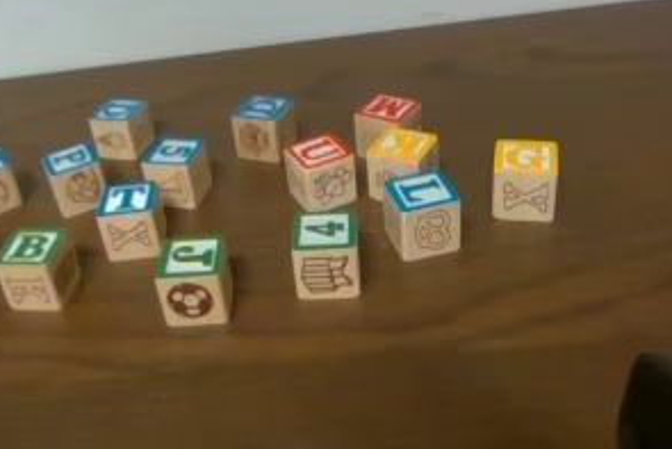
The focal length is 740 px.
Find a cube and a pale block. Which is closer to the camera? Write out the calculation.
Cube: at (424, 201), depth: about 35.3 cm
Pale block: at (119, 121), depth: about 47.2 cm
Comparison: 35.3 < 47.2
Closer: cube
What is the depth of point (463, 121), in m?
0.467
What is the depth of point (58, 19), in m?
0.614
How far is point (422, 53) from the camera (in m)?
0.561
